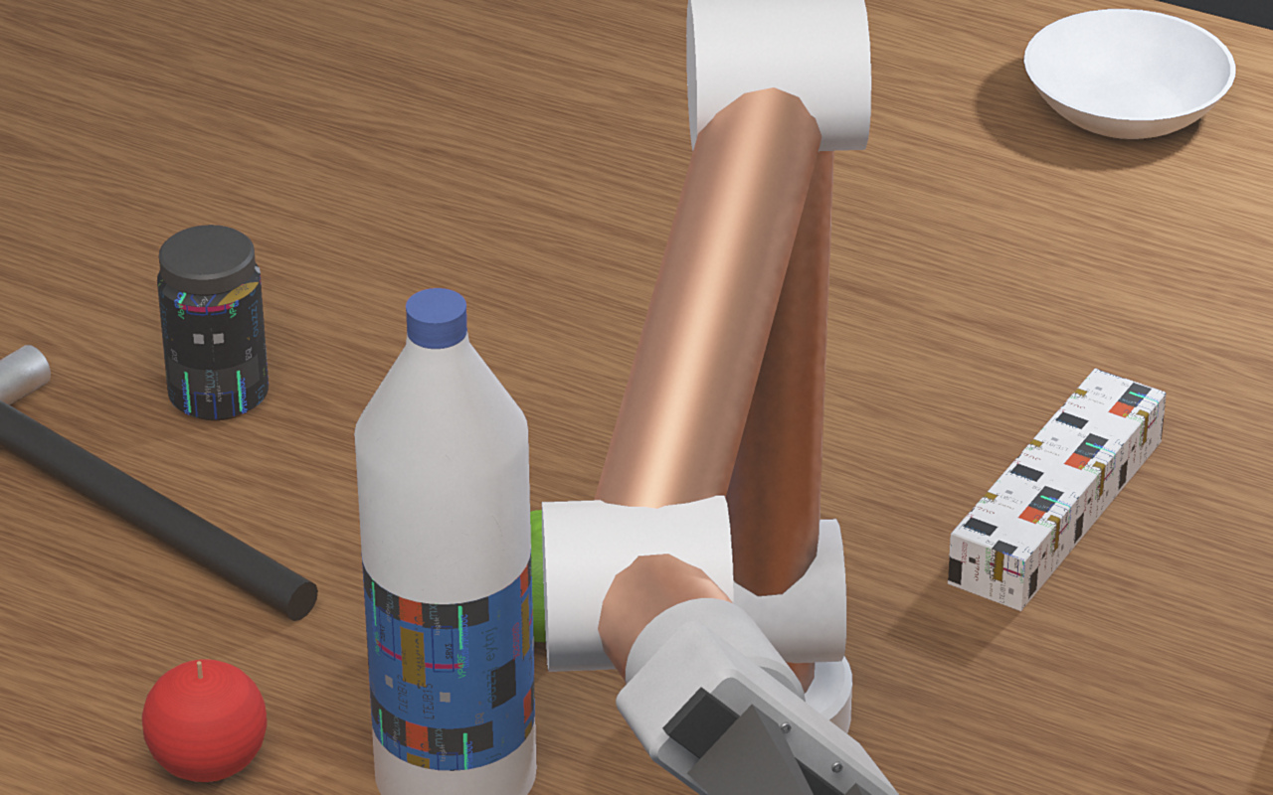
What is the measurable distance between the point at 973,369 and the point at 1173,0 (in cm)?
194.7

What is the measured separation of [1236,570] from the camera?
219.1 centimetres

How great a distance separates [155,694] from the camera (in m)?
2.026

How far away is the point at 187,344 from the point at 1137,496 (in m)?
0.576

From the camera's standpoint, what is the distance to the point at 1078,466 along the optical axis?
2208mm

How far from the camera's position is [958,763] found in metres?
2.059

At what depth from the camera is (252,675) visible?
2.119m

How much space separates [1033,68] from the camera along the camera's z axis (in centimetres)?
257.5

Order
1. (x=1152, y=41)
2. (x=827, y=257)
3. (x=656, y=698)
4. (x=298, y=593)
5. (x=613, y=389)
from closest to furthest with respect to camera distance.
(x=656, y=698) → (x=827, y=257) → (x=298, y=593) → (x=613, y=389) → (x=1152, y=41)

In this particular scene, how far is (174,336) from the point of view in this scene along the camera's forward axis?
227.3 cm

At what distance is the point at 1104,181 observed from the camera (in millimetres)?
2519

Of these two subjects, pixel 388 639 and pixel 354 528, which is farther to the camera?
pixel 354 528

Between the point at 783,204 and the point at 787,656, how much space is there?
1.102 ft

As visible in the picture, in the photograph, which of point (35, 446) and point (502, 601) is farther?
point (35, 446)

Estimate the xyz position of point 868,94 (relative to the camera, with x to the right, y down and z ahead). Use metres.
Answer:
(0.110, -0.144, 1.789)

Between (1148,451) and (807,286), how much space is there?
1.527 feet

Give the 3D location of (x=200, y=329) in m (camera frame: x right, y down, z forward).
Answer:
(-0.261, -0.041, 2.261)
